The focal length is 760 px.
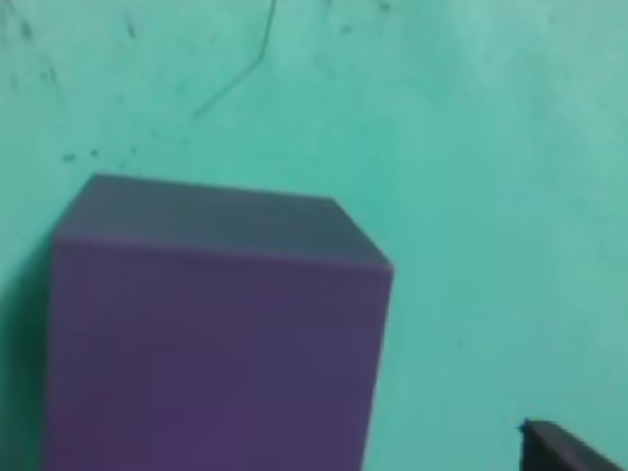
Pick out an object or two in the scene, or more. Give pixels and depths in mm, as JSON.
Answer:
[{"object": "cube block", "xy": [204, 398], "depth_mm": 123}]

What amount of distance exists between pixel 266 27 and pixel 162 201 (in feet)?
0.15

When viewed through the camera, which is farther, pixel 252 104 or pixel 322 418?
pixel 252 104

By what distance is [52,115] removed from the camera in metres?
0.16

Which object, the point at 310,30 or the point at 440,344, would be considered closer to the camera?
the point at 310,30

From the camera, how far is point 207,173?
0.554ft

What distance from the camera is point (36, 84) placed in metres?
0.16

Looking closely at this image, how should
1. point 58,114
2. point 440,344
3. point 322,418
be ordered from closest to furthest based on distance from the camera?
1. point 322,418
2. point 58,114
3. point 440,344

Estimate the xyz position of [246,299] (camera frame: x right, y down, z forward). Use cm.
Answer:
(-1.1, 1.0, 12.1)

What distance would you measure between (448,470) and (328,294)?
9.5cm

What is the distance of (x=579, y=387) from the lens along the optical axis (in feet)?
0.65

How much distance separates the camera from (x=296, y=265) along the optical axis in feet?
0.40

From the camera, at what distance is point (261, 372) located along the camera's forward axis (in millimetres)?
124

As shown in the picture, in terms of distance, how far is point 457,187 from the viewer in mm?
179

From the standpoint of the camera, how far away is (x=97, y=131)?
0.533 ft

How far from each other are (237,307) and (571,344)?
10.6cm

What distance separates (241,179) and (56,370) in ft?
0.22

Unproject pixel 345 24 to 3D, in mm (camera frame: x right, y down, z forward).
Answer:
(7, -45, 166)
